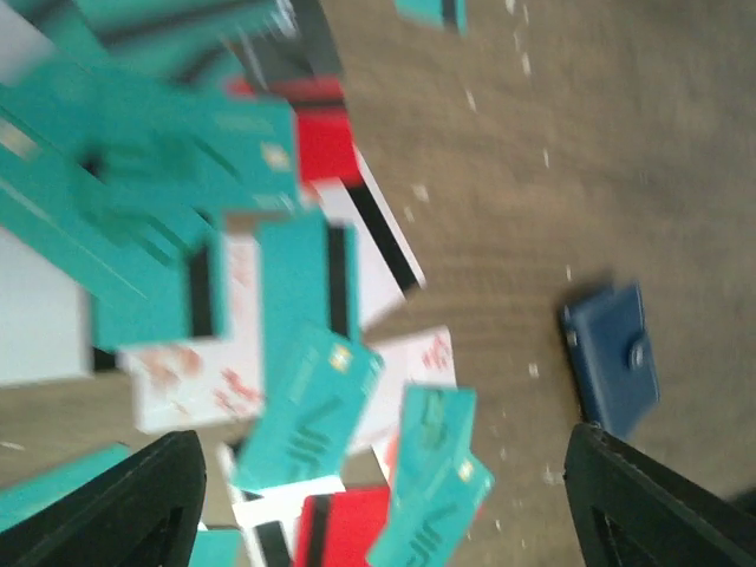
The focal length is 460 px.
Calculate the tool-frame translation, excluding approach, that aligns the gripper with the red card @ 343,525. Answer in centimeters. Left by 2.2cm / down by 14.7cm.
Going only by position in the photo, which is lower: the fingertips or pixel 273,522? Pixel 273,522.
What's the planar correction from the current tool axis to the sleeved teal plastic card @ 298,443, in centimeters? Left by 4.3cm / down by 9.8cm.
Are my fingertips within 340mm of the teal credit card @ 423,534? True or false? True.
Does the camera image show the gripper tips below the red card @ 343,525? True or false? False.
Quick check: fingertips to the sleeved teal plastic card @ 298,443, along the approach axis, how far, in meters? 0.106m.
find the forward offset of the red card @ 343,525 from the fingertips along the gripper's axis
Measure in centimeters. 9.8cm.
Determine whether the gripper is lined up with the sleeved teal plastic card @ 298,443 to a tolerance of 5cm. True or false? False.
